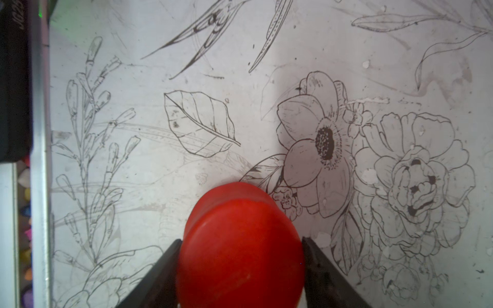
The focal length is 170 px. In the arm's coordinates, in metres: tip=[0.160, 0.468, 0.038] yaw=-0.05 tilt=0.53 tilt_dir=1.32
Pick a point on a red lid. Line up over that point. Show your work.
Red lid: at (239, 247)
Where the gripper would land: (243, 249)
Offset right in the picture ≈ -0.003 m
Offset up in the picture ≈ 0.008 m
Picture right, in the arm's axes = (cos(yaw), sin(yaw)) = (cos(-0.05), sin(-0.05)) = (0.999, -0.050)
Picture up, in the arm's axes = (-sin(yaw), cos(yaw)) = (0.050, 0.999)
Move = offset right · picture right + offset up · picture up = -0.003 · (0.999, -0.050) + 0.008 · (0.050, 0.999) = (-0.003, 0.008) m
Target = tip + move = (0.160, 0.468) + (-0.003, 0.008) = (0.157, 0.476) m
Distance to move = √((-0.003)² + 0.008²) = 0.009 m
Lined up already (within 0.02 m)? 0.009 < 0.02, so yes
